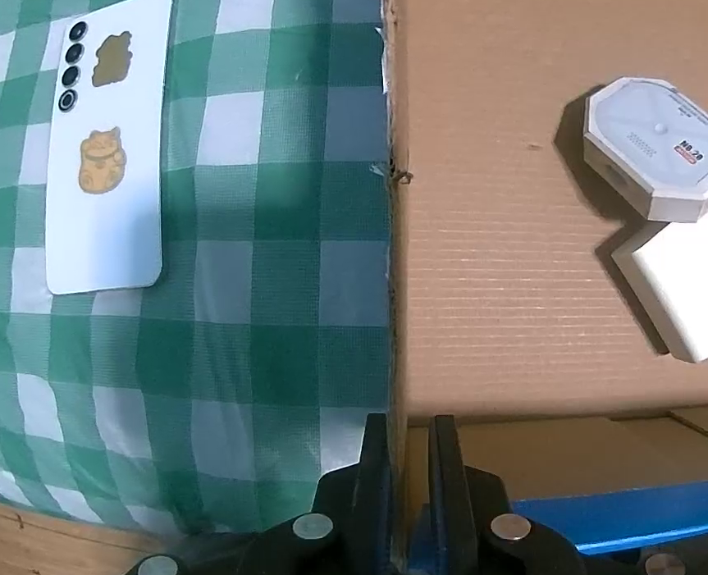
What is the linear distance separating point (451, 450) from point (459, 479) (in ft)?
0.039

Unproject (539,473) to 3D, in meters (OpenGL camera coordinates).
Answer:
(0.060, -0.061, -0.149)

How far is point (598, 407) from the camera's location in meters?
0.202

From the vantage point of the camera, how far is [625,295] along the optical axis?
0.200m

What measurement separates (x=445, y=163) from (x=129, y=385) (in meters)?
0.181

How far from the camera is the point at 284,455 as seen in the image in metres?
0.218

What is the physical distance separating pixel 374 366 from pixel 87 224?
159mm

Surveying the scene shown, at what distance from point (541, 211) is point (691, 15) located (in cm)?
14.8

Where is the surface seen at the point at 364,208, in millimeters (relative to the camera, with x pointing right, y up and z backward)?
(4, 34, -214)

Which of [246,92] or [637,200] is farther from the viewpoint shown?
[246,92]

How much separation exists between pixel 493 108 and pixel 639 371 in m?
0.136

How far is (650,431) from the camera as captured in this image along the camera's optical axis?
6.90 inches

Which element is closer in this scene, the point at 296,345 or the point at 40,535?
the point at 296,345

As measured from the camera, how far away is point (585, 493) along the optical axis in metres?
0.128

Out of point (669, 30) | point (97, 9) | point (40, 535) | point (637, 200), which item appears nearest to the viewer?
point (637, 200)

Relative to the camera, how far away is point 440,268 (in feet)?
0.686

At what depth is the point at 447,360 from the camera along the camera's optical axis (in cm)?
20.9

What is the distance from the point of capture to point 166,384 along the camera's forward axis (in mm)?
225

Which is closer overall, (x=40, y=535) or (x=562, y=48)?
(x=562, y=48)

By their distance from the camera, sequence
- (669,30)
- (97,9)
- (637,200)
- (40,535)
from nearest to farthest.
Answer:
(637,200) → (669,30) → (97,9) → (40,535)

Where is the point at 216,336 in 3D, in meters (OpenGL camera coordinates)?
(-0.063, -0.022, -0.222)

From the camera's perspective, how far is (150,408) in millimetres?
226

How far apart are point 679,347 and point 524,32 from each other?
6.24 inches
